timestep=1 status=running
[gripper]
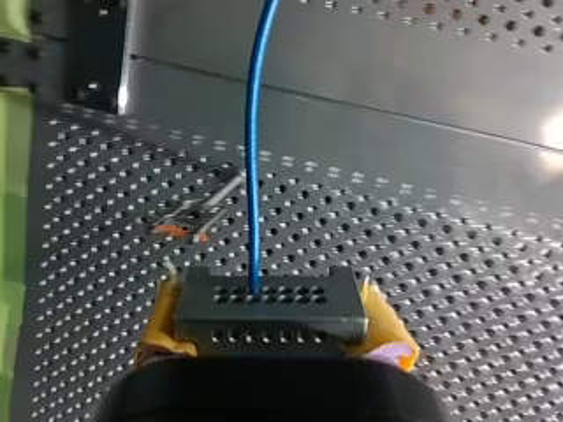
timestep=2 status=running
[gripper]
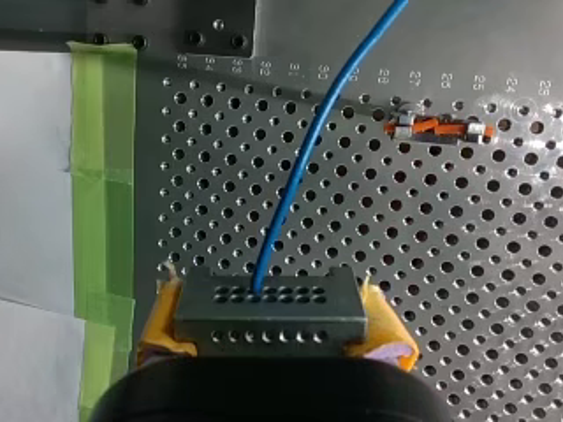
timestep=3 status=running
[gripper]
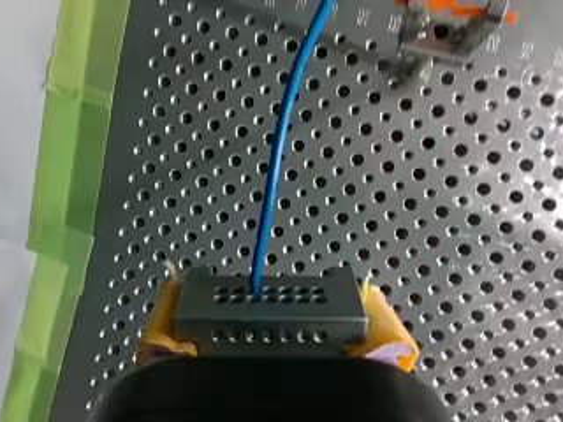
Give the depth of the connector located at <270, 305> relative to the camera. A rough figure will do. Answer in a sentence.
The connector located at <270, 305> sits about 4 inches away.
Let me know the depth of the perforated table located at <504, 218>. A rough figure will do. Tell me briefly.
Estimated at 13 inches.
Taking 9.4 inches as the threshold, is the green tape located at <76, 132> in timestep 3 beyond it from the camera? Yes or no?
yes
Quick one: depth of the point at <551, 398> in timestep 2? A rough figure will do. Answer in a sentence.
I'd estimate 15 inches.
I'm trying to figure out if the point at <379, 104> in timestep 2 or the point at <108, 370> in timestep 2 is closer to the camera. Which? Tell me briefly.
the point at <379, 104> in timestep 2
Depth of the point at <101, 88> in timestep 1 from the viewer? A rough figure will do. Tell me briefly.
Estimated at 18 inches.
